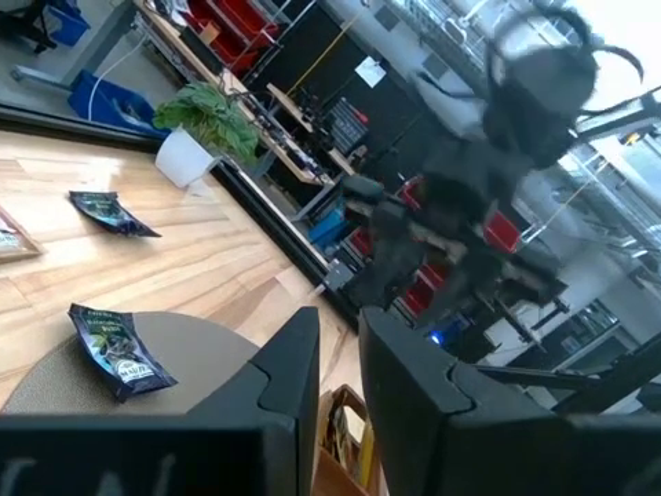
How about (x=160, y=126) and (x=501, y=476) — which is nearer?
(x=501, y=476)

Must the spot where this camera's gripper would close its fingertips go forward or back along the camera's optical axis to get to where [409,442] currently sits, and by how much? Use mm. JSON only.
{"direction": "back", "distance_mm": 38}

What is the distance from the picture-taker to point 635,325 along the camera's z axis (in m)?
4.156

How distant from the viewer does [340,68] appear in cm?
465.2

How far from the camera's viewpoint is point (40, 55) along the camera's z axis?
2.708 metres

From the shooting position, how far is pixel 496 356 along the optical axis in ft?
12.992

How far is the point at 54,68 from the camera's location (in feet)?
8.936

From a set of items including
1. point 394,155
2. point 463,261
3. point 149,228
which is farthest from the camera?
point 394,155

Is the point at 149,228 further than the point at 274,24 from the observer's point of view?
No

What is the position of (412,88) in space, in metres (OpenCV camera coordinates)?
(0.819, -1.602, 4.562)

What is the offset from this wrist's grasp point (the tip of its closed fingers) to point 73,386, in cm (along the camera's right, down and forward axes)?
(-15.7, 6.3, 14.6)

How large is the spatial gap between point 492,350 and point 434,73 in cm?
272.0

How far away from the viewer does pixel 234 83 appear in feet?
7.905

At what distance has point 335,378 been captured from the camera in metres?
0.565

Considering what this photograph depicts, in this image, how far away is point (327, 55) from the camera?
15.286 feet

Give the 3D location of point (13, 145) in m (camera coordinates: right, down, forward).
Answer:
(-0.286, -0.093, 0.380)

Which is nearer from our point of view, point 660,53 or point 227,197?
point 227,197

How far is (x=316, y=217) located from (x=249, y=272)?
13.482 feet

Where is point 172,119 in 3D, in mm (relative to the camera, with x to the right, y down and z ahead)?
(-212, -173, 586)

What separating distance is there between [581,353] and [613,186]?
1.529 meters

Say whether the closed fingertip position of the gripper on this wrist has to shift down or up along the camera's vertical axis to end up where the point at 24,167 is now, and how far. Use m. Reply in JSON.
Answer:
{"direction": "up", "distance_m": 0.091}

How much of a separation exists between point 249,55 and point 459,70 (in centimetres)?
216.2

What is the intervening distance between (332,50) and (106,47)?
103.57 inches

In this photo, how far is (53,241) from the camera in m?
0.332

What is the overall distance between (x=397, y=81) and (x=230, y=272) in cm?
444.5

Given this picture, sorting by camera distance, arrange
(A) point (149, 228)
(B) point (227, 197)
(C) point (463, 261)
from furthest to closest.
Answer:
(B) point (227, 197)
(A) point (149, 228)
(C) point (463, 261)

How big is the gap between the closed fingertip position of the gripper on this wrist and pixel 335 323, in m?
0.610
